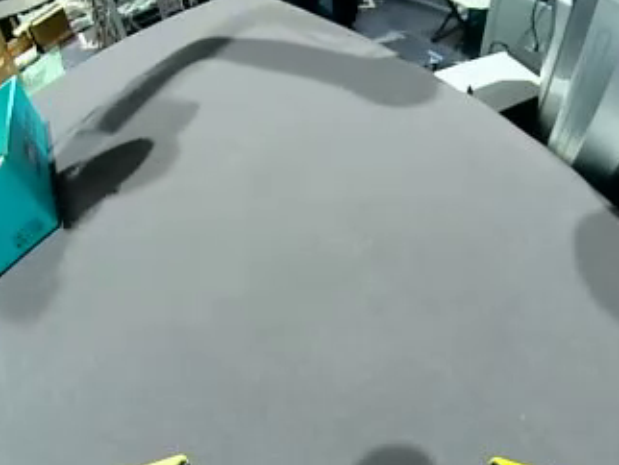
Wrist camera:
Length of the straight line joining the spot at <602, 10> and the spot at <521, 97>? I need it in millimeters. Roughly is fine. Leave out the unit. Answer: 458
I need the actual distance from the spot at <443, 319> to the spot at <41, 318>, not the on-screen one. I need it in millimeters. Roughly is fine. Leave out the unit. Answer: 464
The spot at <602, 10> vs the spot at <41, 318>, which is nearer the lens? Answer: spot at <41, 318>
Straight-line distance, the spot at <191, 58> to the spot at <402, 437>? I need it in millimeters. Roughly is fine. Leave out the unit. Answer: 767
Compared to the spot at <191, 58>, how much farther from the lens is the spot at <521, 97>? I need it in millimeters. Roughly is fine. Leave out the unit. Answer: 199
